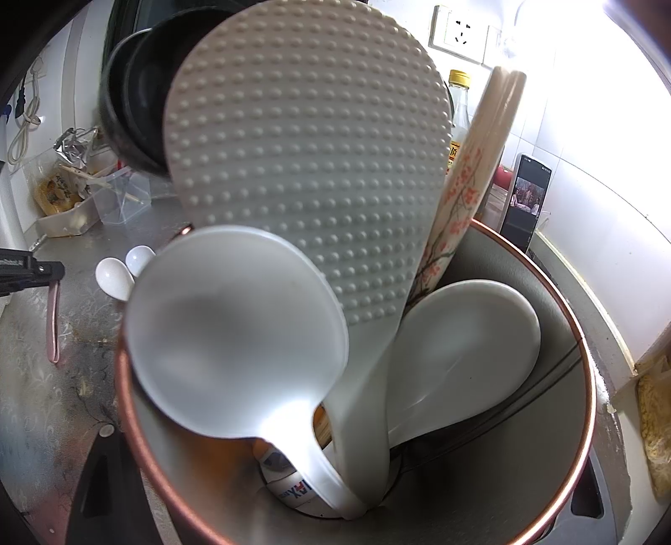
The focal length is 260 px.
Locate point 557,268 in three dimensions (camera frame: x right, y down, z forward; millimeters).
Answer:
(344, -37, 306)

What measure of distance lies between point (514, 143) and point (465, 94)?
171 mm

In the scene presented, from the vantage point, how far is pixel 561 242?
307 mm

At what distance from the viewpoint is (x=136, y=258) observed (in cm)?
22.5

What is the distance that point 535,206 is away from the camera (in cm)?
31.1

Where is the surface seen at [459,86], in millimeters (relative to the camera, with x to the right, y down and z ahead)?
(164, -285, 248)

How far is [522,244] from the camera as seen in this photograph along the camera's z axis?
34.8 centimetres

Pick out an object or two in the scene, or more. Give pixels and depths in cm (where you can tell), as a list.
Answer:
- white spoon (466, 347)
- handle (52, 323)
- white ladle (235, 335)
- red cup (502, 177): 32.5 cm
- dimpled rice paddle (305, 167)
- phone (526, 201): 30.7 cm

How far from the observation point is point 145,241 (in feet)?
0.931

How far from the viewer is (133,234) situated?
0.969 feet

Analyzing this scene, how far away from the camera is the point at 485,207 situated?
1.188ft

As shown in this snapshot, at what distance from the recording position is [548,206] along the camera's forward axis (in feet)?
1.082
